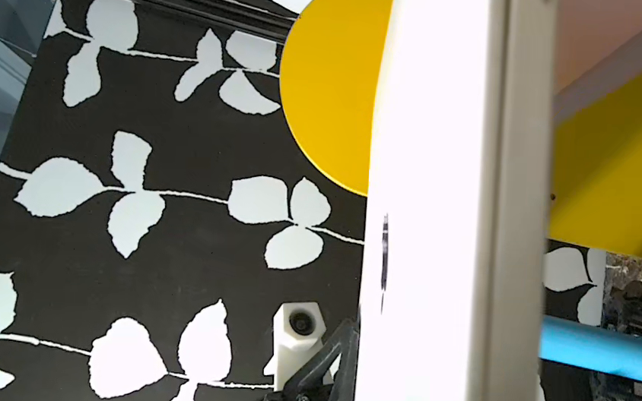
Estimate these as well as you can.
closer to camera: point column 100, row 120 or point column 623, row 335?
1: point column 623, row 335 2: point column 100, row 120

1

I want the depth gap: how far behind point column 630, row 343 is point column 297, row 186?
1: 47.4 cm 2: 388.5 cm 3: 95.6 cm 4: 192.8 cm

1

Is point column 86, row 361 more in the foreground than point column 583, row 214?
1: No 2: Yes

1

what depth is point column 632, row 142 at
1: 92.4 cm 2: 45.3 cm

2

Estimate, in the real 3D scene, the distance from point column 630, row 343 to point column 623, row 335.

0.9 cm.

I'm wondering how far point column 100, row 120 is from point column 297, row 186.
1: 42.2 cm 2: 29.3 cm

2

